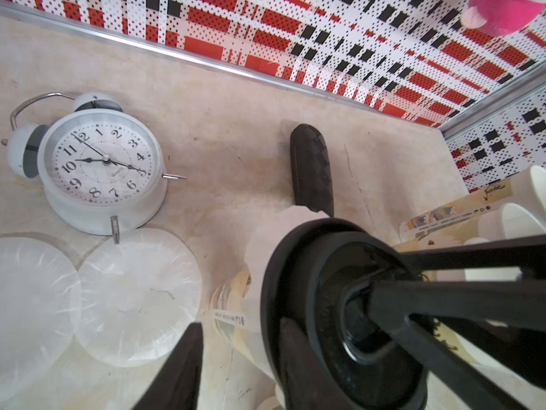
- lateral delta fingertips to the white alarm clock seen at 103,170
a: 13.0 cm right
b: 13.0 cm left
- b
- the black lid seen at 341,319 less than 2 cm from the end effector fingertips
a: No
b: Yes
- a
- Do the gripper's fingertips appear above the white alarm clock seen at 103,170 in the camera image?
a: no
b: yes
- a
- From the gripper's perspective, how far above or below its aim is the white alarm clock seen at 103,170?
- 1.4 cm up
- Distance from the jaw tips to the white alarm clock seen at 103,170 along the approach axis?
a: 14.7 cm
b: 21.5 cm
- a
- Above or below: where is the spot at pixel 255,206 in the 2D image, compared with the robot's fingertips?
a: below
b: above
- b
